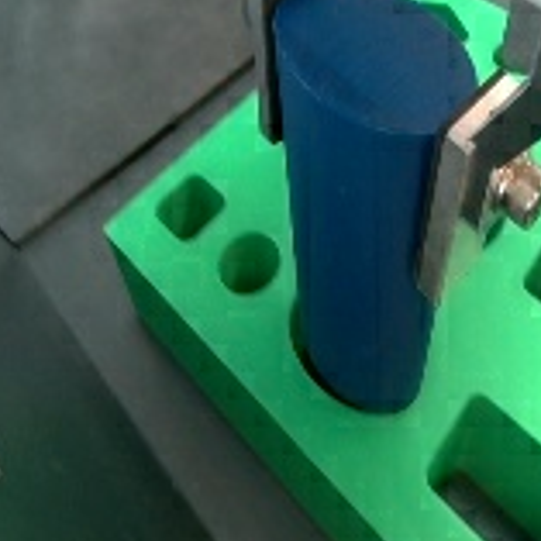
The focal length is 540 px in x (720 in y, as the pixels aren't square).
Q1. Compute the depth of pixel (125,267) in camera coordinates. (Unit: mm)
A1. About 254mm.

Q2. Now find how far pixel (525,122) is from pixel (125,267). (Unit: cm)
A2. About 19.1cm.

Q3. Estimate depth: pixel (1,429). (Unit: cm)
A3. About 15.1cm.

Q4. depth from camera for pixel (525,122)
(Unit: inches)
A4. About 4.0in.

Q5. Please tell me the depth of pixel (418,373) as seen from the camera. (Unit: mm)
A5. About 183mm.

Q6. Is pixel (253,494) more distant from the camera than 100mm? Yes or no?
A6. Yes.

